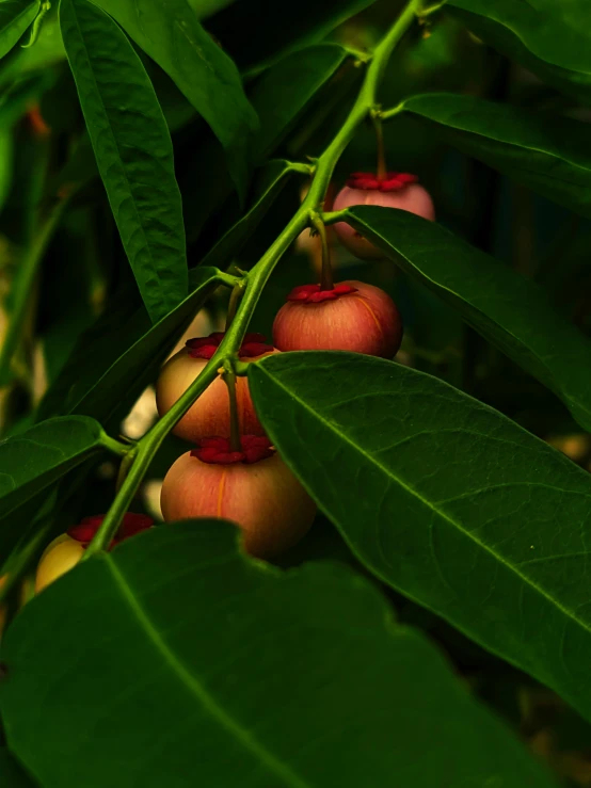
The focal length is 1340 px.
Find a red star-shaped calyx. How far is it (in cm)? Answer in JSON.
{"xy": [216, 339], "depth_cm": 15.0}
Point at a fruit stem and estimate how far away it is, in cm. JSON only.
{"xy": [233, 407], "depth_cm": 14.0}
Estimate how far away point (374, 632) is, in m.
0.106
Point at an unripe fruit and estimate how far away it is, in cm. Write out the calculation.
Position in the image: (240, 493)
Edges: (171, 467), (313, 519)
Apparent span = √((313 − 171)² + (519 − 467)²) = 151 px
True span ≈ 1.5 cm
Depth = focal length × true span ÷ apparent span = 1340 × 1.5 ÷ 151 = 13.3 cm
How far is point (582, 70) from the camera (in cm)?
15.1
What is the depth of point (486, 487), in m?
0.126
